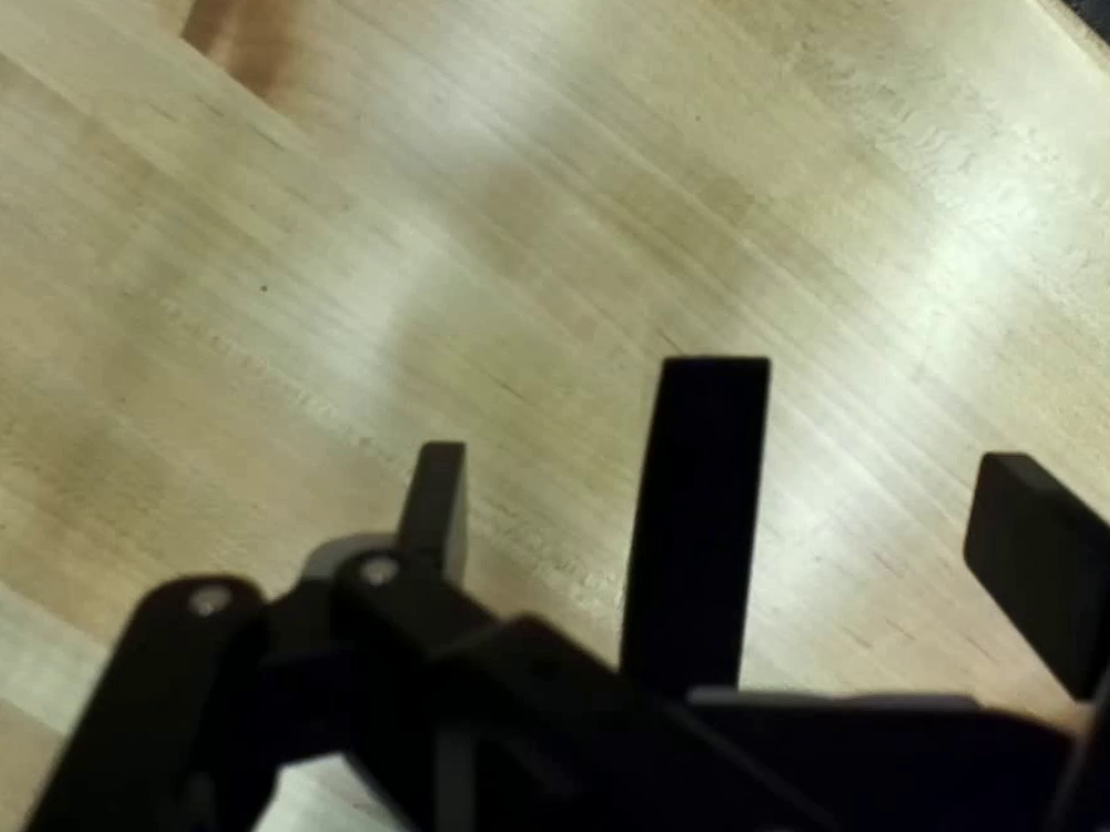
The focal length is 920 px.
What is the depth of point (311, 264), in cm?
21.8
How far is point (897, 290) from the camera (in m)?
0.225
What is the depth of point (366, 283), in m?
0.219
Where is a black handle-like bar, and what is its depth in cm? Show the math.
Pixel: (696, 517)
Edges: (635, 520), (755, 533)
Size in the image = √((755 − 635)² + (533 − 520)²) = 121 px
True size ≈ 1.9 cm
Distance from the camera = focal length × true size / size in the image = 920 × 1.9 / 121 = 14.4 cm
